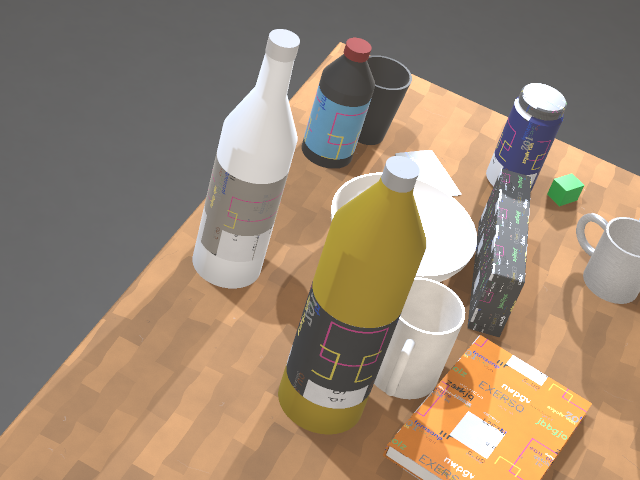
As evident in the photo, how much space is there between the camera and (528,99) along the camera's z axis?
5.289ft

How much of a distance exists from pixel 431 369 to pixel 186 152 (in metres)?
1.80

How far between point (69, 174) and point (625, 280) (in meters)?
1.66

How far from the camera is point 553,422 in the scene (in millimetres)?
1403

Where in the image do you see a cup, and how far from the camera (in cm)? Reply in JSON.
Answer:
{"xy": [384, 97], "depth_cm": 164.4}

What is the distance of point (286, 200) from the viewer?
159.1 centimetres

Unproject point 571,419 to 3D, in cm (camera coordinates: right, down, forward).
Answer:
(26.0, 18.6, 141.2)

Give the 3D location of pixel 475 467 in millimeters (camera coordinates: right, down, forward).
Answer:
(152, 222, 1334)

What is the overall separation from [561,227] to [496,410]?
354 mm

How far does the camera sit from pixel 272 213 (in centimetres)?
141.1

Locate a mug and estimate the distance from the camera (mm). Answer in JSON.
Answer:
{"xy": [418, 348], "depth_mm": 1354}

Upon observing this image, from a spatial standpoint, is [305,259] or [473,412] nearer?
[473,412]

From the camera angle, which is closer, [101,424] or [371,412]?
[101,424]

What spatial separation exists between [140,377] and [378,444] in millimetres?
244

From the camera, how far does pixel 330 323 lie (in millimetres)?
1250

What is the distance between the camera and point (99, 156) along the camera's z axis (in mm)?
3020

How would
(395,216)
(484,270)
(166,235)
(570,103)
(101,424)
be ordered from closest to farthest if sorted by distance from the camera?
1. (395,216)
2. (101,424)
3. (484,270)
4. (166,235)
5. (570,103)

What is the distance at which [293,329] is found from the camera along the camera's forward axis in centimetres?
144.0

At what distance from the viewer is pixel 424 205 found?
160.0 cm
